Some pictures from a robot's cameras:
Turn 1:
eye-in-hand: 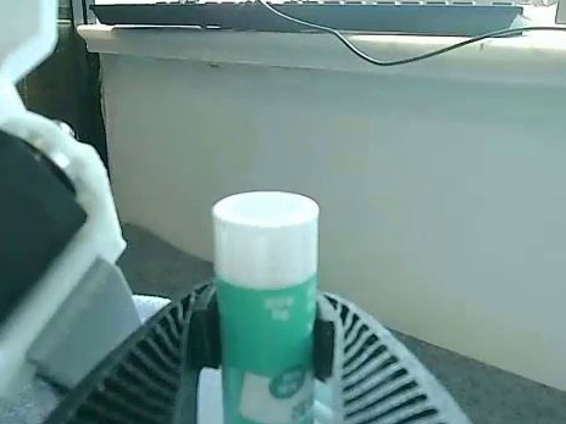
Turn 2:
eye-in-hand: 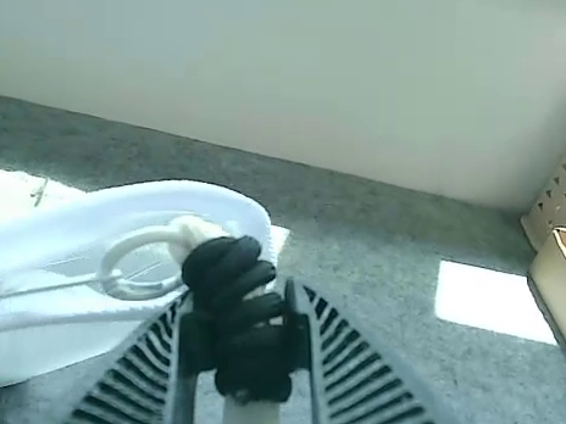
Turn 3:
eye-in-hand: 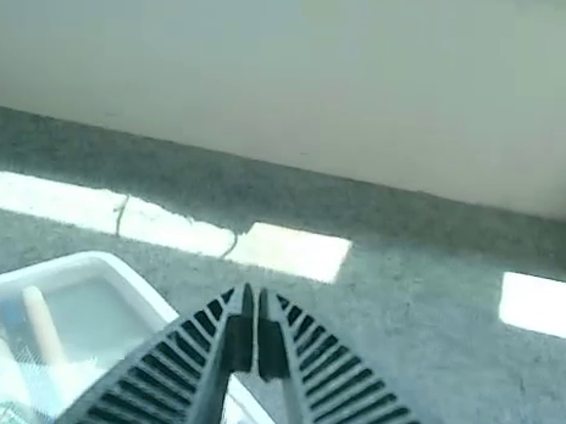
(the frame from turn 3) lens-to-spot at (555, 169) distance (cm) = 53.6
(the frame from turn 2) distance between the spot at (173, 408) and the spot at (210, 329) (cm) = 2.7
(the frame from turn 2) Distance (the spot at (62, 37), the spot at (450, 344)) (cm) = 39.7
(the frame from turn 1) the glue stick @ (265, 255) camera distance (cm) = 10.9
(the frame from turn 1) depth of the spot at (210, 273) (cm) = 64.2
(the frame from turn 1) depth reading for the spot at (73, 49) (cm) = 68.4
